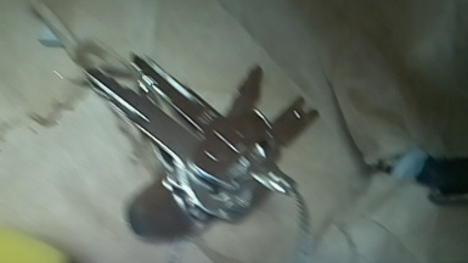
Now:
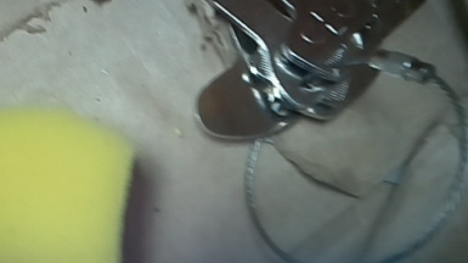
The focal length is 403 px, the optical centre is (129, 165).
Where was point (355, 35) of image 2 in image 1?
[259, 149]
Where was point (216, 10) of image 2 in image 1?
[140, 131]
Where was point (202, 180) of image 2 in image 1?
out of view
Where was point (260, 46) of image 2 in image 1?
[176, 161]
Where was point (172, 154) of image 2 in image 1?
[106, 254]
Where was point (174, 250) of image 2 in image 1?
out of view
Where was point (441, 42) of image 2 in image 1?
[334, 149]
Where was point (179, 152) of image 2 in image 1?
[113, 253]
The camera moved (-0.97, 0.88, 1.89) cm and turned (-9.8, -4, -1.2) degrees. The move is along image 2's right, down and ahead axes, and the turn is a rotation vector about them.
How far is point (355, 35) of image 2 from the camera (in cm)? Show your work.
Match in image 1: (259, 149)
Lens distortion: too large to triangulate
Depth by eye ≈ 10.3 cm
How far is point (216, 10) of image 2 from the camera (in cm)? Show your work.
Match in image 1: (140, 131)
Lens distortion: small
Without the rotation = (140, 131) rotated by (9.8, 4, 1.2) degrees = (171, 60)
Disparity in y = 60 − 10 = 50 px
Pixels from centre = 60 − 165 = -105 px
Depth = (focal length × move down − pixels from centre × move ahead) / disparity = (403 × 0.88 − (-105) × 1.89) / 50 = (354.64 − (-198.45)) / 50 = 553.09 / 50 = 11.1 cm
